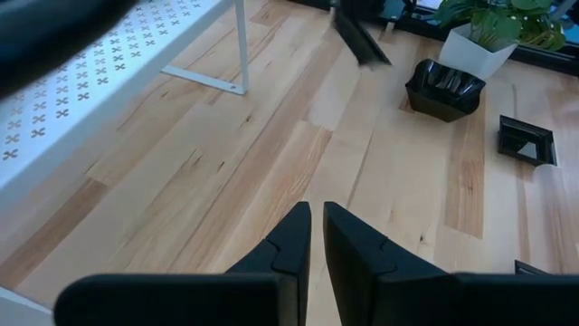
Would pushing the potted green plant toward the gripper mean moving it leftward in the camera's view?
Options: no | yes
yes
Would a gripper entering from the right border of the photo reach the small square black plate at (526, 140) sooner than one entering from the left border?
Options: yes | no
yes
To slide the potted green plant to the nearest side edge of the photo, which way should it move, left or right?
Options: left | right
right
